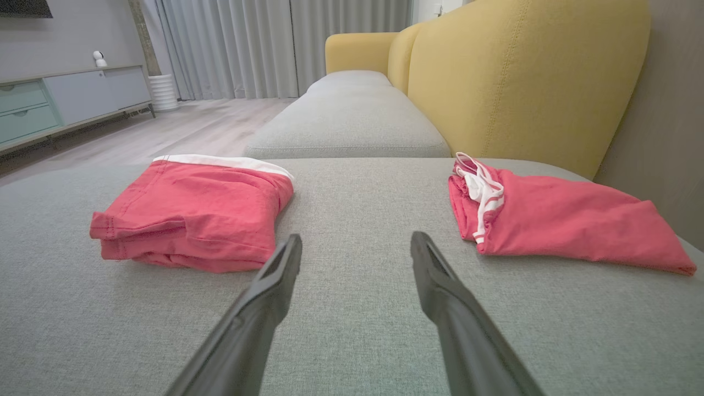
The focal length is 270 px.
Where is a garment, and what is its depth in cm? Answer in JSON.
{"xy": [191, 216], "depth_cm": 20.8}
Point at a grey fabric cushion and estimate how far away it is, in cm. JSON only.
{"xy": [106, 320], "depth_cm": 20.0}
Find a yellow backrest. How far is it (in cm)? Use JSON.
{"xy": [526, 65], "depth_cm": 51.6}
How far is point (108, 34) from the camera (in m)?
2.466
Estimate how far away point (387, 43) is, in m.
2.508
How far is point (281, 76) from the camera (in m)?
3.555
